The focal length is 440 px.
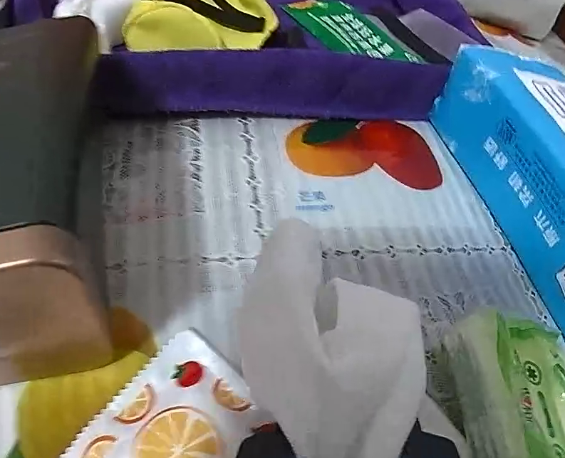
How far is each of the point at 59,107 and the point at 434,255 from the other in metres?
0.159

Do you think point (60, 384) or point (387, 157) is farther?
point (387, 157)

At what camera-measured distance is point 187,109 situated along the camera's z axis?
20.2cm

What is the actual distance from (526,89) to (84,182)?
0.196 meters

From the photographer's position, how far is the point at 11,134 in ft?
0.338

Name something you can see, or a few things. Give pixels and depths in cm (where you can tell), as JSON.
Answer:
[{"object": "yellow pouch", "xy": [200, 9]}, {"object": "green tissue pack", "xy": [531, 407], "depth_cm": 11.4}, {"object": "blue tissue pack", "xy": [560, 194], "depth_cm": 16.2}, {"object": "purple fabric tray", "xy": [275, 80], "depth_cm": 20.3}, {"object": "fruit-print sachet", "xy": [161, 429], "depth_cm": 12.0}, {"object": "green packet", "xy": [353, 30], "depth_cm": 28.6}]

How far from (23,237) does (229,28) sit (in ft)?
0.664

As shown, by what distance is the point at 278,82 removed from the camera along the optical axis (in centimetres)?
20.4

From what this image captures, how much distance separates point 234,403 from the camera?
5.13 inches

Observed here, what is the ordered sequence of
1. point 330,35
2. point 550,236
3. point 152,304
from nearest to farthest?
point 152,304
point 550,236
point 330,35

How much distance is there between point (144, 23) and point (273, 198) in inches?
4.50

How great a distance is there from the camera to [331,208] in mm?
191

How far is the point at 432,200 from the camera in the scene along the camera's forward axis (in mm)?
207

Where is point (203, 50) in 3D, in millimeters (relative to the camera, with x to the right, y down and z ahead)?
(-38, -81, 187)

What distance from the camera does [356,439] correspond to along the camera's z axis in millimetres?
91

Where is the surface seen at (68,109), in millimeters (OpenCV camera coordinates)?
(-64, -37, 115)

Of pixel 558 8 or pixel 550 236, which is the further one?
pixel 558 8

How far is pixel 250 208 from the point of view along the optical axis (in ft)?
0.600
